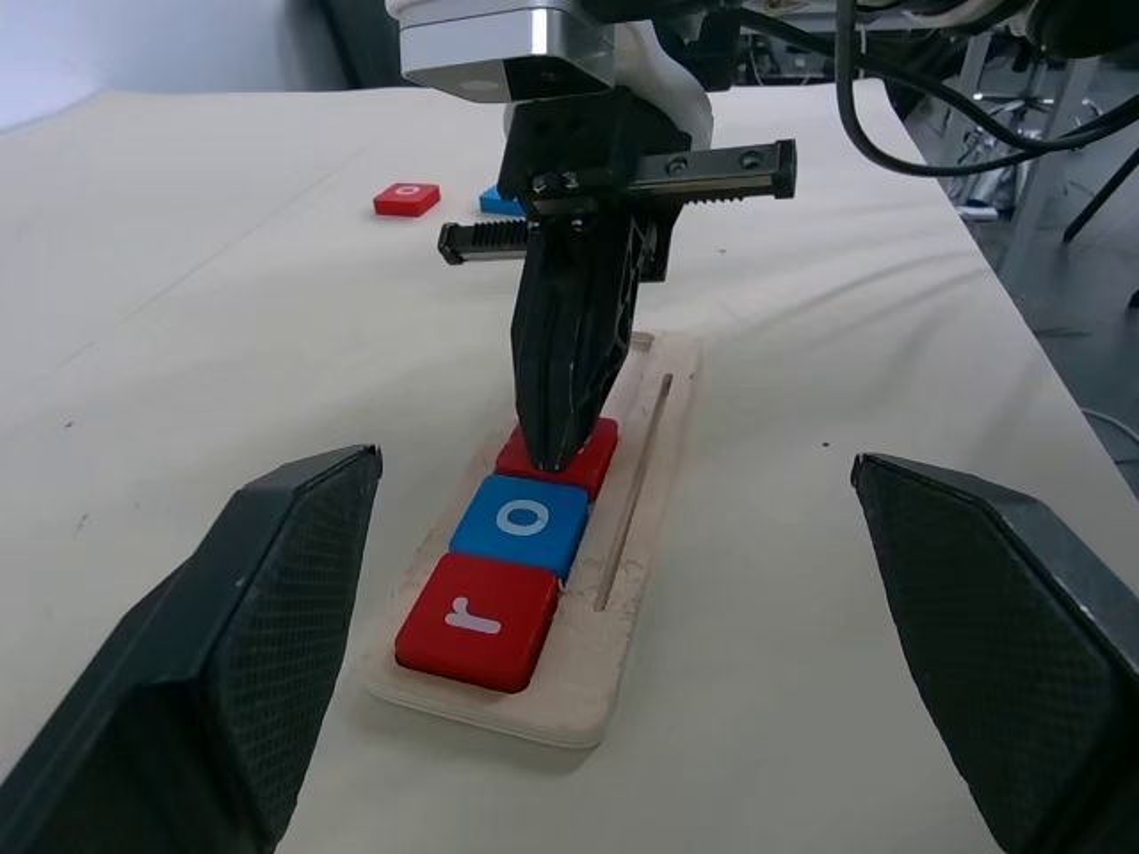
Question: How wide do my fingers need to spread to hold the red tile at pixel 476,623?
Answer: 1.2 inches

